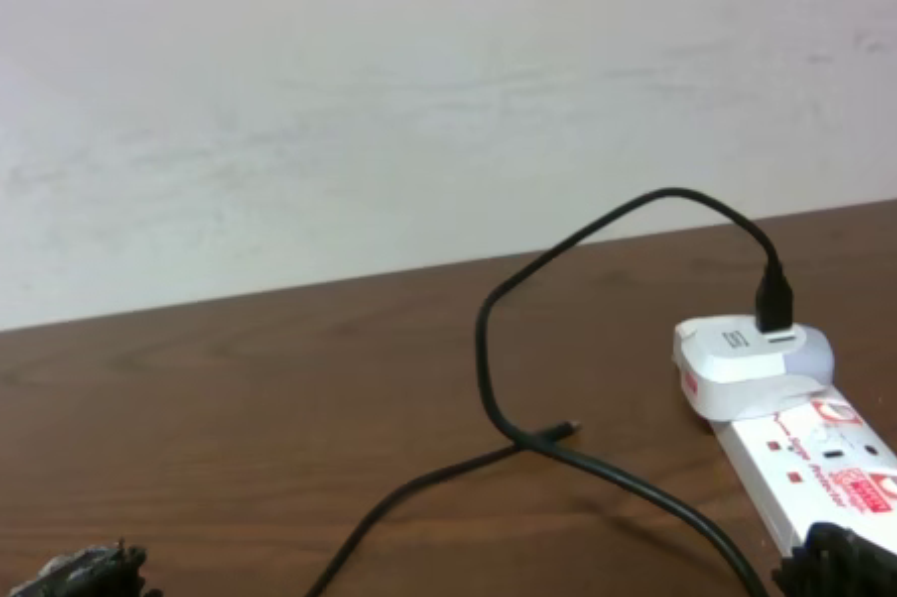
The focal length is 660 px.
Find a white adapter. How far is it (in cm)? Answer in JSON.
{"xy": [752, 372], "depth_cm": 31.5}
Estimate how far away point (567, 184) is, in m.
0.58
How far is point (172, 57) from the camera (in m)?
0.53
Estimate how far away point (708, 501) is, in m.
0.32
